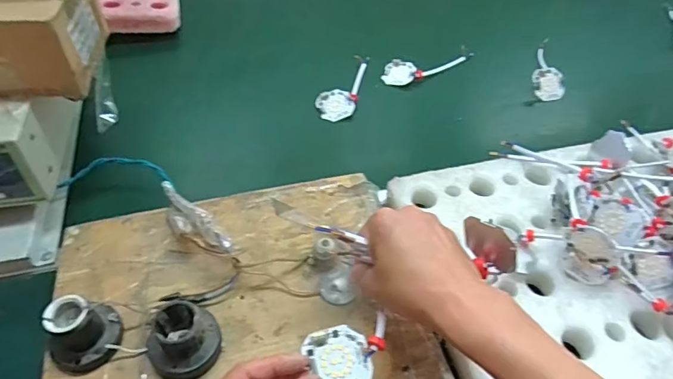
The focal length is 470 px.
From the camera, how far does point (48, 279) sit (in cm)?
45.1

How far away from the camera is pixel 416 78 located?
28.11 inches

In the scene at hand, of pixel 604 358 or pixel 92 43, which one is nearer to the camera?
pixel 604 358

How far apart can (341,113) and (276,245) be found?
0.819 ft

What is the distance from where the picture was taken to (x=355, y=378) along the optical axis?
0.343 m

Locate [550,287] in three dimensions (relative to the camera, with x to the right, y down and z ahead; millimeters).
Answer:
(207, 95, 454)

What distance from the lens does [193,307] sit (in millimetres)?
381

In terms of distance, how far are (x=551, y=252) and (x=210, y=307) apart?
1.078 feet

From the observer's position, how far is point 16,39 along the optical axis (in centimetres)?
41.0

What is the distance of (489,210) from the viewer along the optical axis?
1.636ft

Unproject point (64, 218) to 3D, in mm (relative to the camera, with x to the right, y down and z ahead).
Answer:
(-296, 32, 511)

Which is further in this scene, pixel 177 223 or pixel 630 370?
pixel 177 223

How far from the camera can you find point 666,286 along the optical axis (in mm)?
434

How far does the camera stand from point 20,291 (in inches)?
17.38

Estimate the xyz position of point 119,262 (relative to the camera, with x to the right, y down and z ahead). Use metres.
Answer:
(-0.213, 0.072, 0.462)

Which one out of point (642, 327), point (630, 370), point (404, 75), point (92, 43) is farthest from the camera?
point (404, 75)

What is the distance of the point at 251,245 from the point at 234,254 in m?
0.021

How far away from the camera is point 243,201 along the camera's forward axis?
516 millimetres

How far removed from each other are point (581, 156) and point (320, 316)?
37.5 cm

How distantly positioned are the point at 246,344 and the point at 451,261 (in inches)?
7.78

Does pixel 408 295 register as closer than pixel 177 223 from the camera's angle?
Yes

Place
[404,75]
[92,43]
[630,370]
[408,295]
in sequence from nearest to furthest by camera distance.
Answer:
[408,295], [630,370], [92,43], [404,75]

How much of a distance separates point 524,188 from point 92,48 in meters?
0.489
